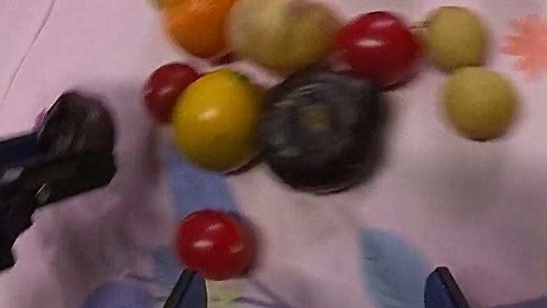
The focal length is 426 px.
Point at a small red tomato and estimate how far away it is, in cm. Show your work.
Position in the image: (214, 245)
Edges: (216, 210), (216, 280)
Size in the image = 280 - 210 = 70 px
Actual size ≈ 2.7 cm
Distance = focal length × actual size / size in the image = 426 × 2.7 / 70 = 16.4 cm
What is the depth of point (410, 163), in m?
0.157
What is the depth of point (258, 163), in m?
0.178
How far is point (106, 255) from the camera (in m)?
0.194
